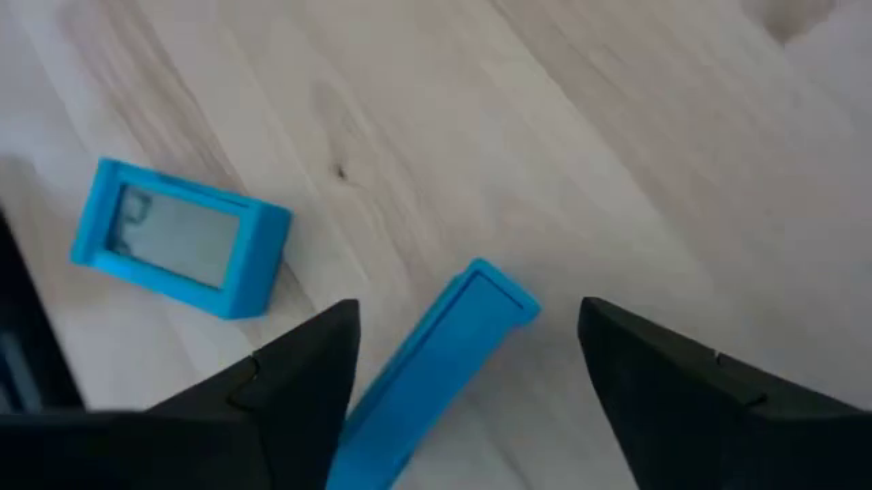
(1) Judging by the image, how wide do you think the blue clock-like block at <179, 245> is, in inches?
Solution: 1.3
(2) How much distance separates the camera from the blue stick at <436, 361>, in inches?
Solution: 3.5
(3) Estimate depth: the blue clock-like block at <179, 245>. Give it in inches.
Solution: 5.3
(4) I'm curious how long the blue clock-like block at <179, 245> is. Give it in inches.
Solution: 2.5
